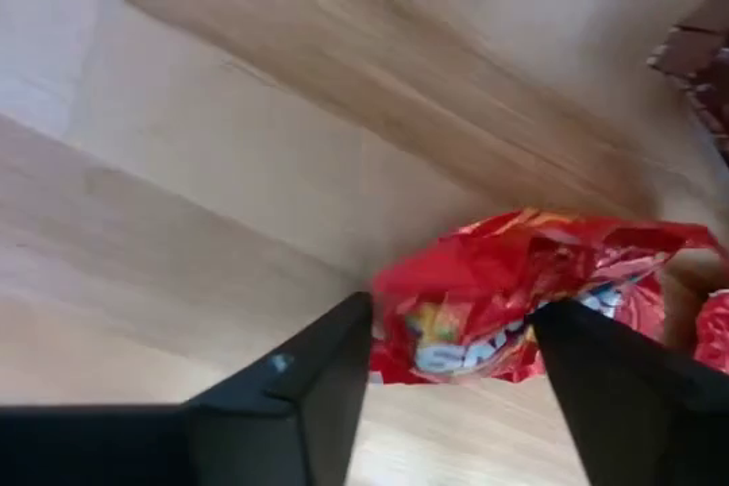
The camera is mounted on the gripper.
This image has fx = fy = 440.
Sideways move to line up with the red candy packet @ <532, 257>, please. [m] 0.011 m to the right
